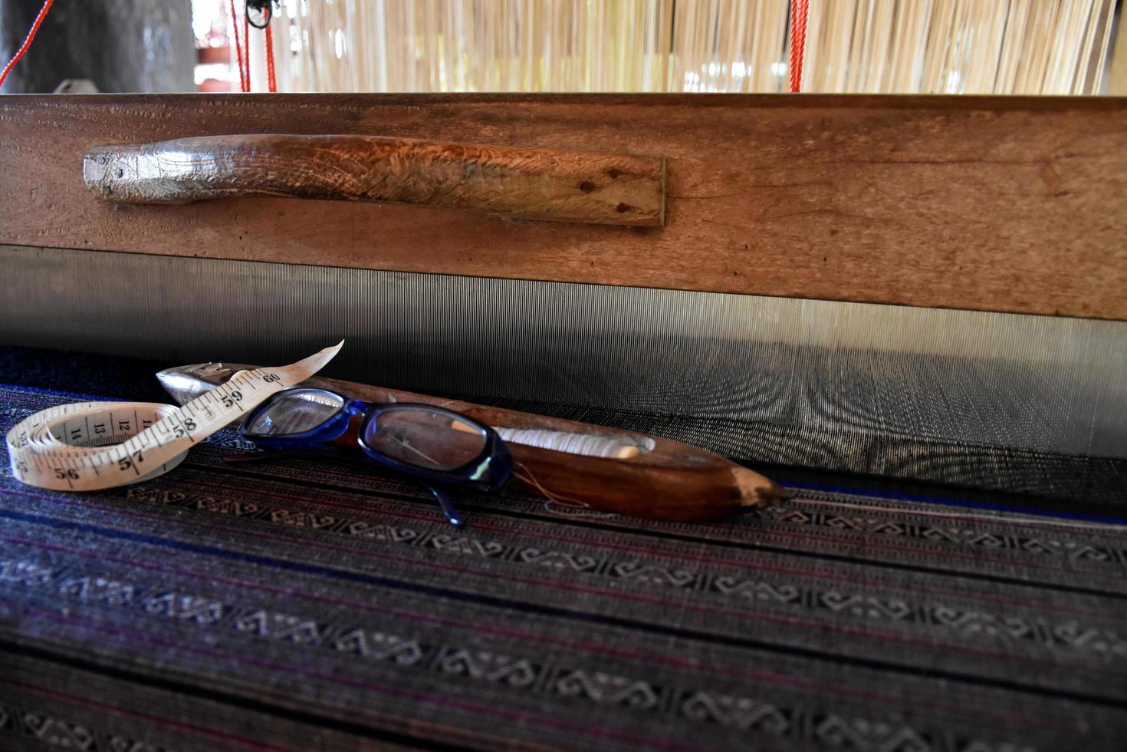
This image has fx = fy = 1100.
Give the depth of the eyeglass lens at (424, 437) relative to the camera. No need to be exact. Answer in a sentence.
In camera coordinates, the eyeglass lens at (424, 437) has a depth of 20 inches.

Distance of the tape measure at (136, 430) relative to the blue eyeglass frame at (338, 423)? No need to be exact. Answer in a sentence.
The tape measure at (136, 430) lies at a distance from the blue eyeglass frame at (338, 423) of about 5 inches.

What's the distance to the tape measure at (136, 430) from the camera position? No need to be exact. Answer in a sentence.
Judging by eye, the tape measure at (136, 430) is 22 inches from the camera.

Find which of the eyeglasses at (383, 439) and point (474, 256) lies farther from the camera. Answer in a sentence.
Between the eyeglasses at (383, 439) and point (474, 256), the greater distance from the camera belongs to point (474, 256).

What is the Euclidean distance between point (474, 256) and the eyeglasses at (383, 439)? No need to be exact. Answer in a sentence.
The eyeglasses at (383, 439) lie at a distance from point (474, 256) of about 6 inches.

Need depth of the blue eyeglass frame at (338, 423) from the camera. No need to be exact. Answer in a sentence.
Measured from the camera, the blue eyeglass frame at (338, 423) is 20 inches away.

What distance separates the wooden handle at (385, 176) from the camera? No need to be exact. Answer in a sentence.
The wooden handle at (385, 176) lies at roughly 21 inches from the camera.

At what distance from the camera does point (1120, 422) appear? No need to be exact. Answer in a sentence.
The scene depth at point (1120, 422) is 22 inches.

